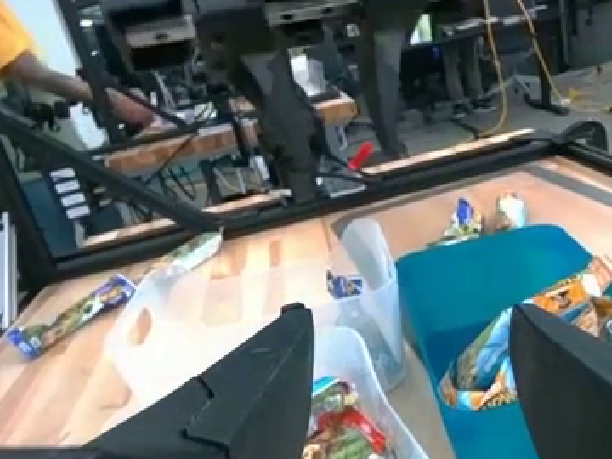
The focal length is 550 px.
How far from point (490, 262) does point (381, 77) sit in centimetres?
20.1

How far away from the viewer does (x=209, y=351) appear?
494mm

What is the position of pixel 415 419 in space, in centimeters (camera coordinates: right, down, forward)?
(7.0, 12.0, 34.0)

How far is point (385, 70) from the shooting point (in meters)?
0.256

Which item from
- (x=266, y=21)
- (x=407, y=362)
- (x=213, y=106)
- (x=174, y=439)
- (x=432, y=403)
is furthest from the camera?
(x=213, y=106)

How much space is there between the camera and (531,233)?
39.2cm

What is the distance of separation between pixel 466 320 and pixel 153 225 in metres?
0.563

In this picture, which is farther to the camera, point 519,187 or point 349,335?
point 519,187

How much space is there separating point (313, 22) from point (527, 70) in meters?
4.777

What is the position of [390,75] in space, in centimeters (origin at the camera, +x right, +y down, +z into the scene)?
(4.0, -7.2, 25.6)

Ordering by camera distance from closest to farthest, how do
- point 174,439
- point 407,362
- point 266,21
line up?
point 174,439 < point 266,21 < point 407,362

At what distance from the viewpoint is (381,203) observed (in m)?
0.752

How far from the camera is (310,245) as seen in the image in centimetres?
67.1

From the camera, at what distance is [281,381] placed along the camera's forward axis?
0.077 metres

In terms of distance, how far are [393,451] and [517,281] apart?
0.189 metres

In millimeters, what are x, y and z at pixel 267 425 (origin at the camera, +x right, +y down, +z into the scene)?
(-5, 25, 71)

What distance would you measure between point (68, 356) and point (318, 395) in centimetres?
35.4

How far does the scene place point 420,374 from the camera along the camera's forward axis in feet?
1.247

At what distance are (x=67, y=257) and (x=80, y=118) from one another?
1348 millimetres

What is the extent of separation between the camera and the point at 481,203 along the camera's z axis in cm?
65.5

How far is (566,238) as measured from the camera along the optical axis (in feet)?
1.222

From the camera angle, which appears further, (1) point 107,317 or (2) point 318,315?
(1) point 107,317

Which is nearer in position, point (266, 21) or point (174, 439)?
point (174, 439)
